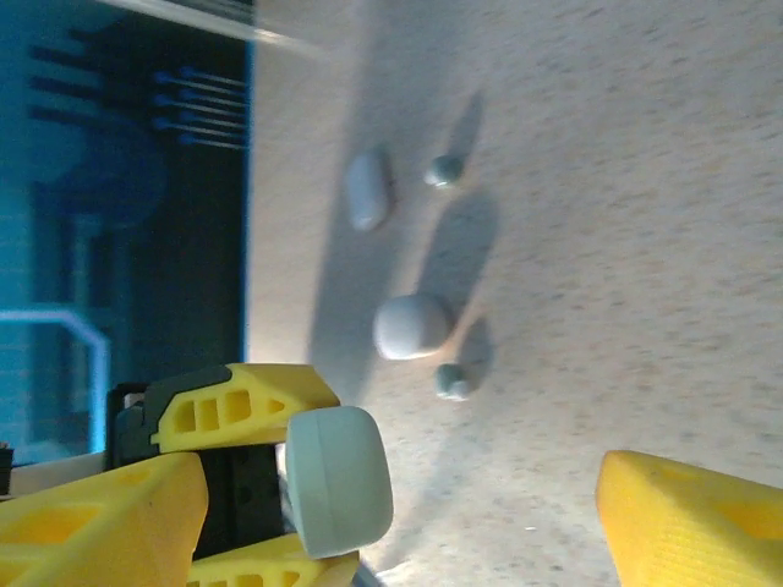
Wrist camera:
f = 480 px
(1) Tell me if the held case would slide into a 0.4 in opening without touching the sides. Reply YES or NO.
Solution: NO
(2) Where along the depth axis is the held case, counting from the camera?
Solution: 4.7 in
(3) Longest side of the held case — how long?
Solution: 1.5 in
